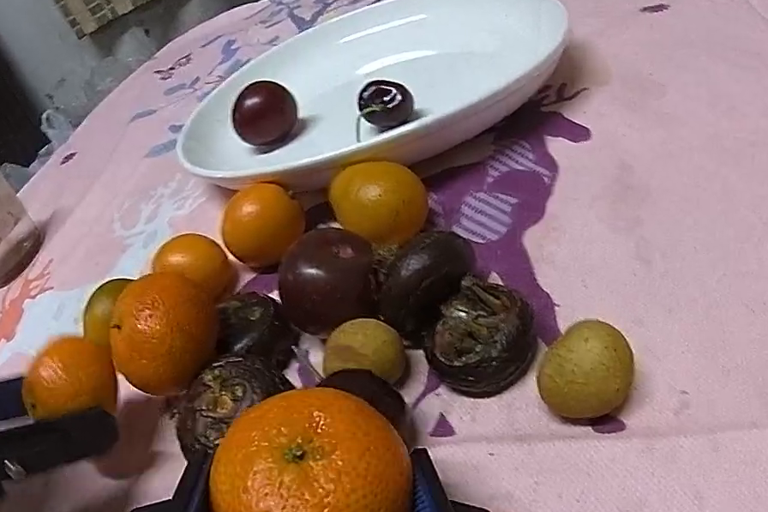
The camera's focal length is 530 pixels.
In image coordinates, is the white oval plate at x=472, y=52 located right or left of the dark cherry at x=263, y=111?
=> right
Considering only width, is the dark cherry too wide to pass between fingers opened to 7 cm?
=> nope
